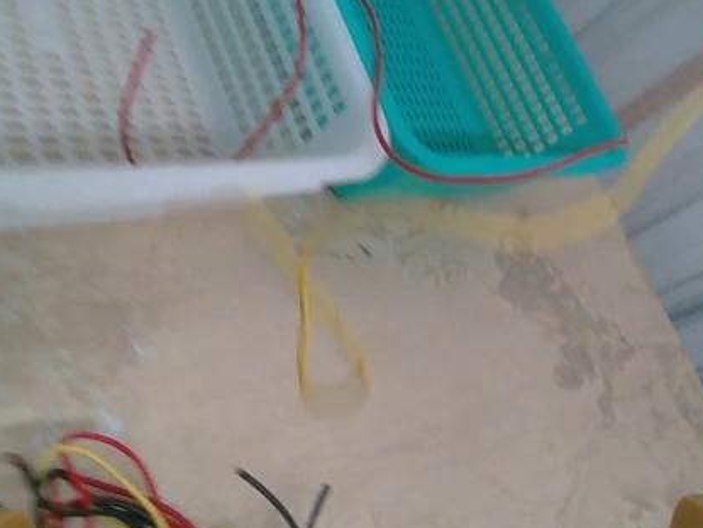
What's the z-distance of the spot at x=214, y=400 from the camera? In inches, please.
Approximately 14.0 inches.
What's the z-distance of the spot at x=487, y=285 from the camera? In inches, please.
Approximately 20.9 inches.
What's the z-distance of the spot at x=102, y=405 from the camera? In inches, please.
Approximately 12.6 inches.
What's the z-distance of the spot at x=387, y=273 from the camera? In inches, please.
Approximately 18.7 inches.
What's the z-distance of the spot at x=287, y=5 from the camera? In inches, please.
Approximately 15.9 inches.
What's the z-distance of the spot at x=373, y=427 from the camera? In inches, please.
Approximately 16.1 inches.
